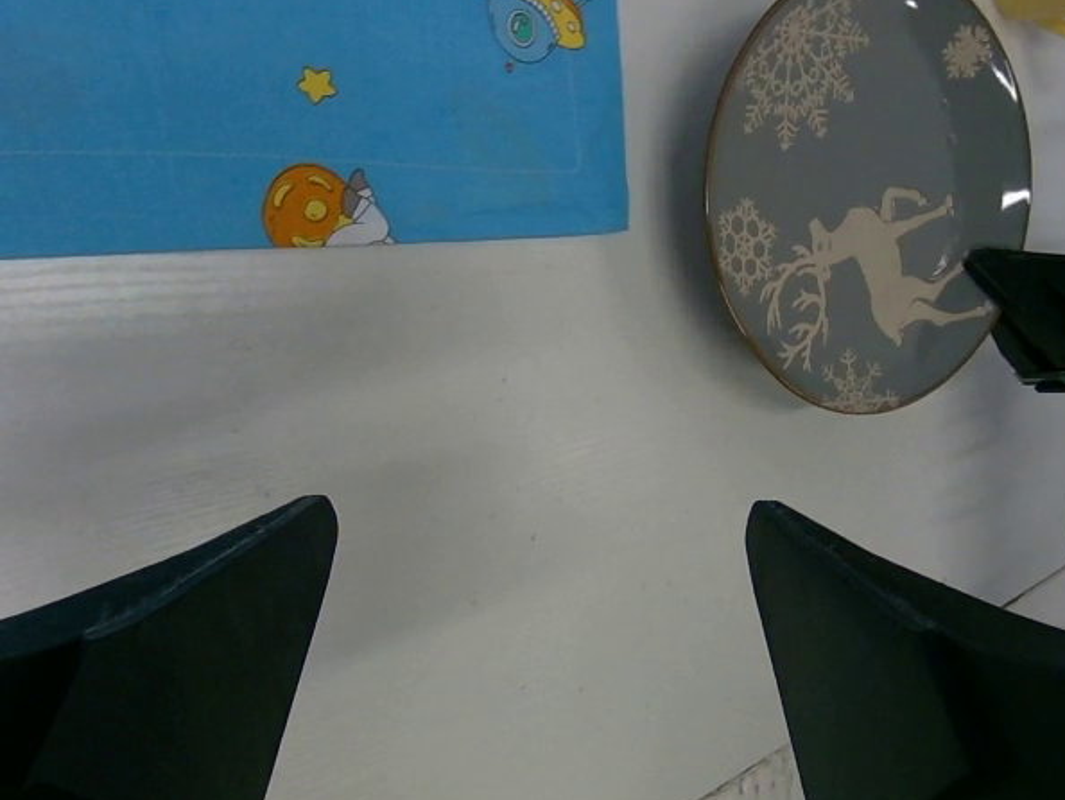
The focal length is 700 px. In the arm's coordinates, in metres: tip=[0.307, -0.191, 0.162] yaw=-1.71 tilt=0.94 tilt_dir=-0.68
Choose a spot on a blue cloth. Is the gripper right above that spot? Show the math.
Blue cloth: at (162, 112)
Spot straight below the gripper: (334, 441)
Offset right in the picture ≈ -0.053 m
Offset up in the picture ≈ 0.109 m
Picture right, in the arm's axes = (cos(yaw), sin(yaw)) = (cos(-1.71), sin(-1.71)) = (-0.139, -0.990)
Picture up, in the arm's axes = (-sin(yaw), cos(yaw)) = (0.990, -0.139)
Move = offset right × picture right + offset up × picture up = -0.053 × (-0.139, -0.990) + 0.109 × (0.990, -0.139) = (0.115, 0.037) m
Goal = tip + move = (0.307, -0.191) + (0.115, 0.037) = (0.422, -0.154) m
Length of the move = √(0.115² + 0.037²) = 0.121 m
Lined up (within 0.02 m)? 0.121 ≥ 0.02, so no
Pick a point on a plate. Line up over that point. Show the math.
Plate: at (870, 156)
Spot straight below the gripper: (334, 441)
Offset right in the picture ≈ 0.243 m
Offset up in the picture ≈ 0.129 m
Picture right, in the arm's axes = (cos(yaw), sin(yaw)) = (cos(-1.71), sin(-1.71)) = (-0.139, -0.990)
Picture up, in the arm's axes = (-sin(yaw), cos(yaw)) = (0.990, -0.139)
Move = offset right × picture right + offset up × picture up = 0.243 × (-0.139, -0.990) + 0.129 × (0.990, -0.139) = (0.094, -0.259) m
Goal = tip + move = (0.307, -0.191) + (0.094, -0.259) = (0.401, -0.450) m
Length of the move = √(0.094² + (-0.259)²) = 0.276 m
Already lined up (within 0.02 m)? 0.276 ≥ 0.02, so no
